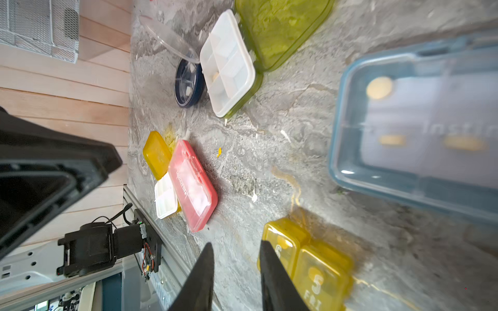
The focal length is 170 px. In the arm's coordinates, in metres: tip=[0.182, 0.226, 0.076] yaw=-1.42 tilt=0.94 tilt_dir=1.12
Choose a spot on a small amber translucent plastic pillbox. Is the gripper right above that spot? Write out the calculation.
Small amber translucent plastic pillbox: at (318, 269)
Where the gripper would land: (291, 227)
Error right in the picture ≈ 0.023 m
Error up in the picture ≈ -0.017 m
Picture right, in the arm's axes = (cos(yaw), sin(yaw)) = (cos(-1.42), sin(-1.42)) = (0.150, -0.989)
Picture up, in the arm's axes = (-sin(yaw), cos(yaw)) = (0.989, 0.150)
Move = error right × picture right + error up × picture up = 0.023 × (0.150, -0.989) + (-0.017) × (0.989, 0.150) = (-0.013, -0.025) m
Goal = tip + move = (0.182, 0.226) + (-0.013, -0.025) = (0.169, 0.201) m
Length of the move = √((-0.013)² + (-0.025)²) = 0.028 m
Lined up (within 0.02 m)? 0.028 ≥ 0.02, so no
